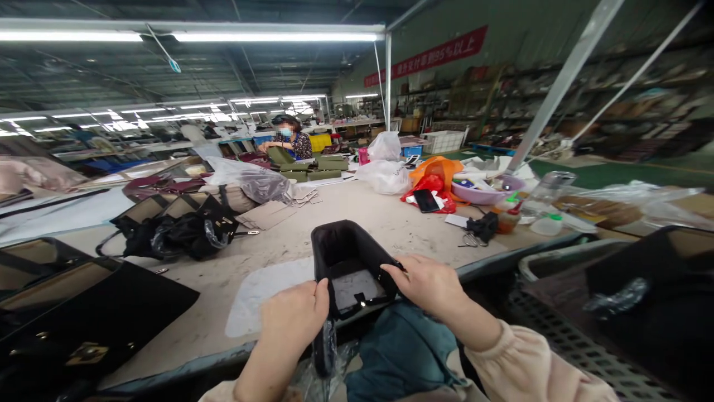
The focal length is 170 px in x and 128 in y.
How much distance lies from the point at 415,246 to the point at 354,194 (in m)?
0.514

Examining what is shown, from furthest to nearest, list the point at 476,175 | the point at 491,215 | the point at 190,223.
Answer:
the point at 476,175, the point at 491,215, the point at 190,223

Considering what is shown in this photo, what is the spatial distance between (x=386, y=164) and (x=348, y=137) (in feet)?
18.353

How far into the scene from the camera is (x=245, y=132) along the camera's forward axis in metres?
4.259

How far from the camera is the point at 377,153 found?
4.543 feet

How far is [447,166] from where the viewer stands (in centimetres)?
80.3

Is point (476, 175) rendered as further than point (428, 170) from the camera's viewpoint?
No

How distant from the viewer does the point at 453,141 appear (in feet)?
12.834

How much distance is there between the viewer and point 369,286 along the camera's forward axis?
476 mm

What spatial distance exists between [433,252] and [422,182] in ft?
1.512

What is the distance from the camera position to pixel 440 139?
3840 mm

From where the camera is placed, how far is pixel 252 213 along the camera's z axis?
79.9cm

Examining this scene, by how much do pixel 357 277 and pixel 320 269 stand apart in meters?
0.233

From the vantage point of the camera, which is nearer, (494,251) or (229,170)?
(494,251)

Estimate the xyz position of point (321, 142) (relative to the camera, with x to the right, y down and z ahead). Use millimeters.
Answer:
(-841, -2360, 4847)

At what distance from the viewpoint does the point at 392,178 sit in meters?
0.866

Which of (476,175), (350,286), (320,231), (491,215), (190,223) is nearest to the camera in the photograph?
(320,231)

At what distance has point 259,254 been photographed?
0.615m

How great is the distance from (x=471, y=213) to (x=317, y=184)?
0.924 m

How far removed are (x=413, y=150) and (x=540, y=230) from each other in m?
2.004

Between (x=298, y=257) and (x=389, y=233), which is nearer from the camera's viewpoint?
(x=298, y=257)

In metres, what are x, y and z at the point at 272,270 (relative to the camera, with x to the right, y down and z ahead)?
(-0.254, 0.272, 0.551)

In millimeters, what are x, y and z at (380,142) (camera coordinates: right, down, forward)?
(222, -661, 1347)
